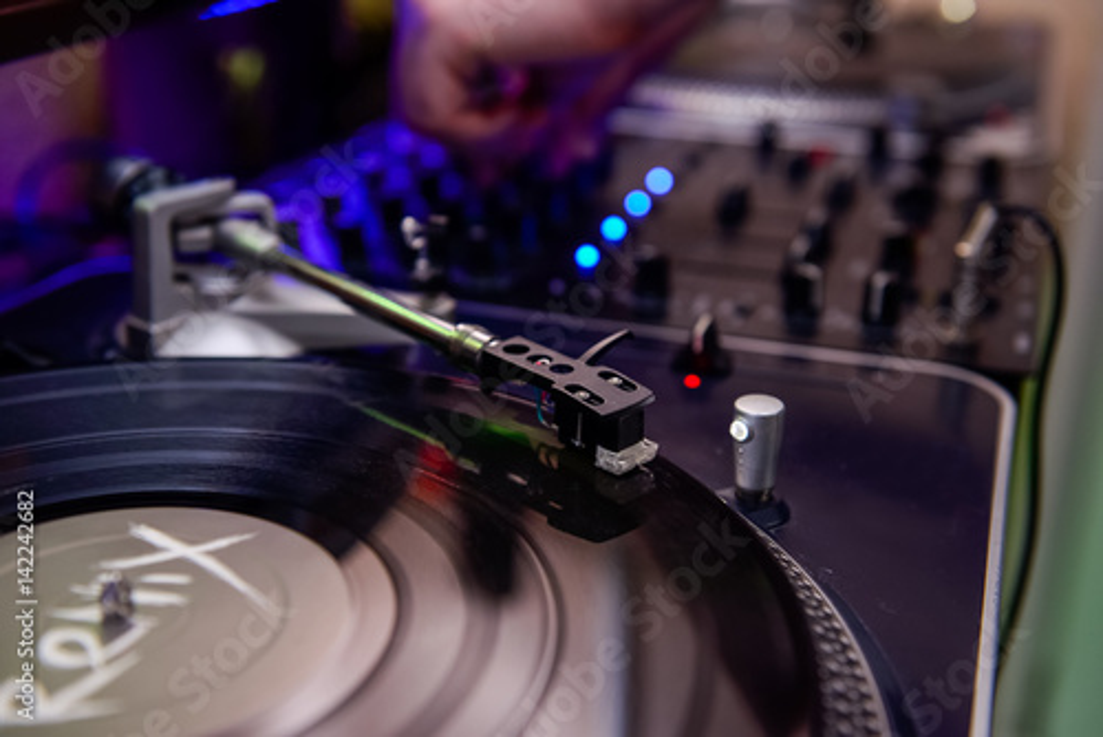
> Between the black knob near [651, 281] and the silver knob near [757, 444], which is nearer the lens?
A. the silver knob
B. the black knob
A
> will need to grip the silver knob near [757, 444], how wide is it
1 centimetre
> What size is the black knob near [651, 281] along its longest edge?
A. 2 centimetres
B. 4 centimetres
A
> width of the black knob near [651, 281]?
1 centimetre
